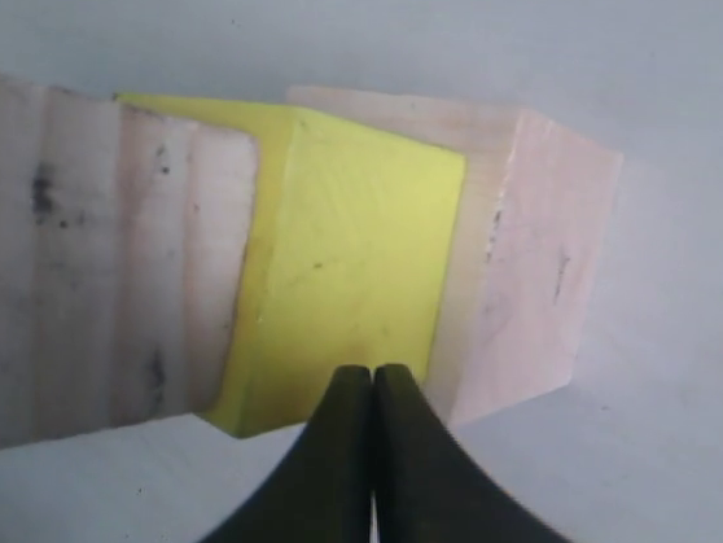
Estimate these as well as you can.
Guess how far point 490,163 is from the lens. Answer in millimeters. Return JSON.
Answer: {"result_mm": 151}
From the viewpoint of this shot, is point 526,232 under 80 mm away? Return JSON.
Answer: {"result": false}
distance from camera to point 660,167, in millimeters? Return JSON.
Answer: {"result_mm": 202}
Is point 577,379 nearer the camera than point 347,3, or is it the reverse? Return JSON.
Answer: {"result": "point 577,379"}
closer one? point 368,165 / point 640,20
Return JSON.
Answer: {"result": "point 368,165"}
